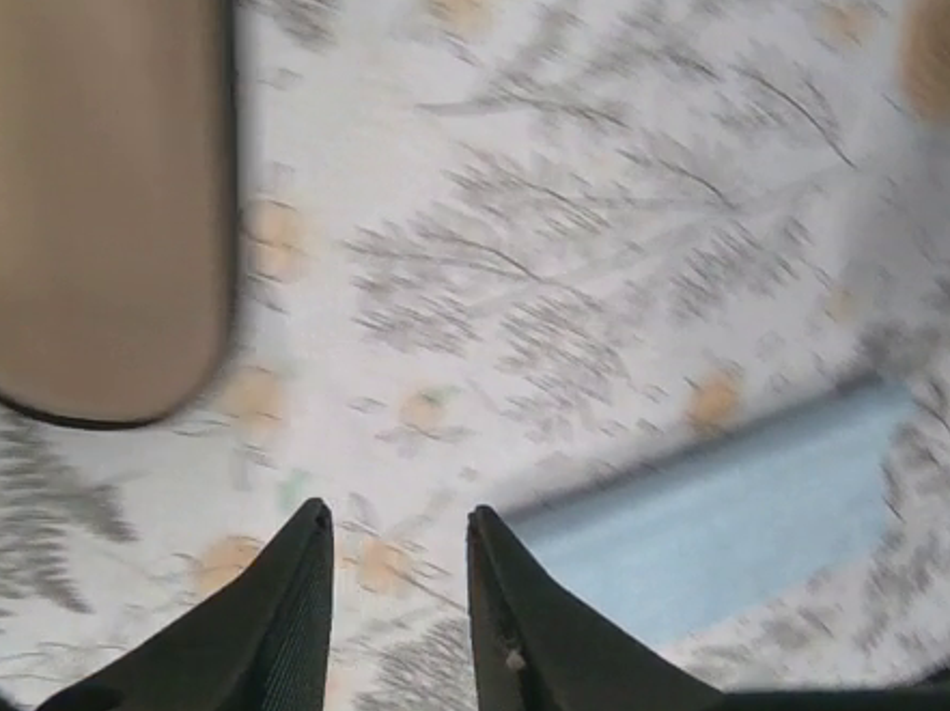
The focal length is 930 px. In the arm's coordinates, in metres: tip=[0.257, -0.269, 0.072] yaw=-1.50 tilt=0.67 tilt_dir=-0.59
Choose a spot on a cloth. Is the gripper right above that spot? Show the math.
Cloth: at (711, 136)
Where the gripper would land: (277, 396)
Gap right in the picture ≈ 0.113 m
Gap up in the picture ≈ 0.052 m
Picture right, in the arm's axes = (cos(yaw), sin(yaw)) = (cos(-1.50), sin(-1.50)) = (0.071, -0.997)
Picture up, in the arm's axes = (-sin(yaw), cos(yaw)) = (0.997, 0.071)
Move = gap right · picture right + gap up · picture up = 0.113 · (0.071, -0.997) + 0.052 · (0.997, 0.071) = (0.060, -0.109) m
New position = tip + move = (0.257, -0.269) + (0.060, -0.109) = (0.317, -0.378) m
Length of the move = √(0.060² + (-0.109)²) = 0.124 m
Lined up (within 0.02 m)? 0.124 ≥ 0.02, so no
